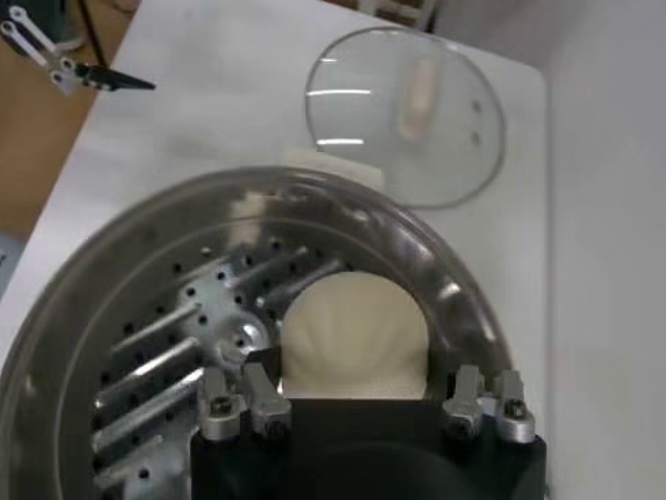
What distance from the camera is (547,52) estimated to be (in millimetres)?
735

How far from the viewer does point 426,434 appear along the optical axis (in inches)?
5.75

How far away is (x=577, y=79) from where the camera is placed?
24.81 inches

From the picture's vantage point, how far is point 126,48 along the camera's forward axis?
0.569 meters

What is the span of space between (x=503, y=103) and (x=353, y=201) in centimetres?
44.9

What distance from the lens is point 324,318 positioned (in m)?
0.226

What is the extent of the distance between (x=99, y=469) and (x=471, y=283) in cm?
27.0

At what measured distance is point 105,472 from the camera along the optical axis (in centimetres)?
28.4

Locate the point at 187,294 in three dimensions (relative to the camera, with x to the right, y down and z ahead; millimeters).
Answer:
(-109, 33, 334)

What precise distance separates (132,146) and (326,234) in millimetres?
307

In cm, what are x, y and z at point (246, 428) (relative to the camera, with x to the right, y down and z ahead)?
(-2.9, 6.0, 14.9)

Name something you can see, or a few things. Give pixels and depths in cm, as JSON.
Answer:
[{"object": "cream-white baozi", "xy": [351, 333], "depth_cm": 22.4}]

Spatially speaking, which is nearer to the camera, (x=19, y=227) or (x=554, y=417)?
(x=554, y=417)

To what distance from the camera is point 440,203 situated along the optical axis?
0.568 metres

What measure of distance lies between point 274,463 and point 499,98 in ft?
2.124

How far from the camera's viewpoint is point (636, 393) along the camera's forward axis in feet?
1.312

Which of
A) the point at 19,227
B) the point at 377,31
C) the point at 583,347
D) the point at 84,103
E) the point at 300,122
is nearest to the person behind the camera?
the point at 583,347

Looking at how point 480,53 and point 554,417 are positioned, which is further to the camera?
point 480,53
